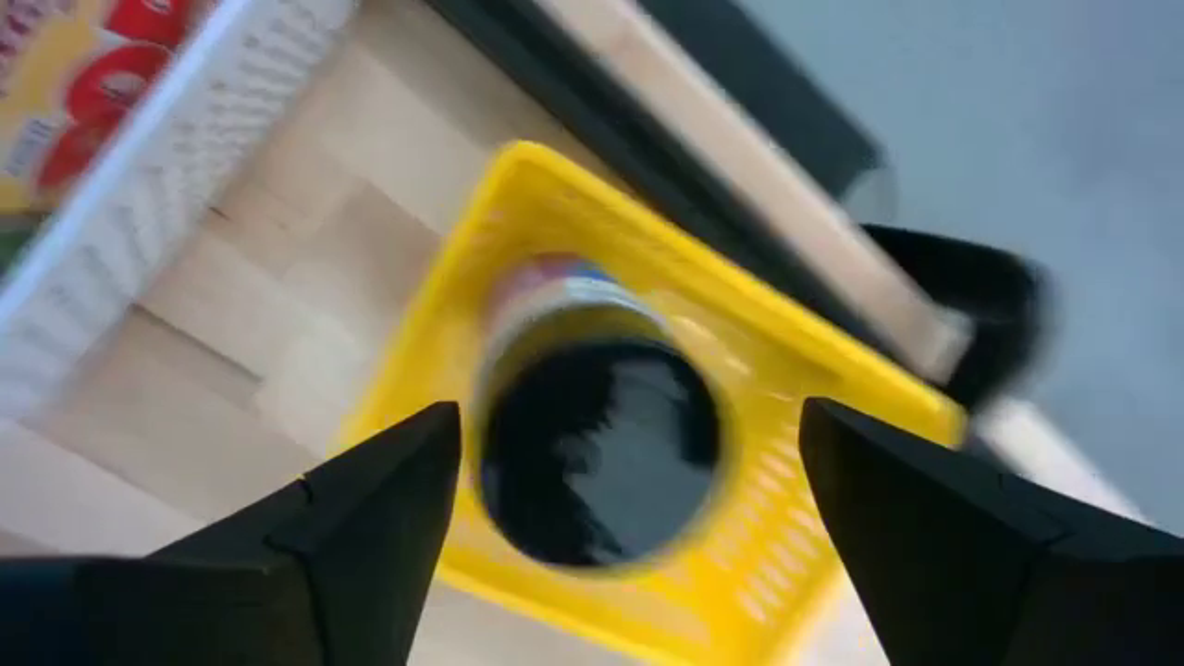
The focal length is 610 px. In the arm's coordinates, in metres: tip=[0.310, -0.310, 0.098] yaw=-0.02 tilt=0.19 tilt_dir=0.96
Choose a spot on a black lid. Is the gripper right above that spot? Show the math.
Black lid: pixel (596, 444)
Spot straight below the gripper: (646, 433)
Gap right in the picture ≈ -0.011 m
Gap up in the picture ≈ 0.004 m
Picture right, in the arm's axes = (cos(yaw), sin(yaw)) = (cos(-0.02), sin(-0.02)) = (1.000, -0.020)
Picture up, in the arm's axes = (-sin(yaw), cos(yaw)) = (0.020, 1.000)
Move = gap right × picture right + gap up × picture up = -0.011 × (1.000, -0.020) + 0.004 × (0.020, 1.000) = (-0.011, 0.004) m
New position = tip + move = (0.310, -0.310) + (-0.011, 0.004) = (0.299, -0.306) m
Length of the move = √((-0.011)² + 0.004²) = 0.012 m
Lined up (within 0.02 m)? 0.012 < 0.02, so yes
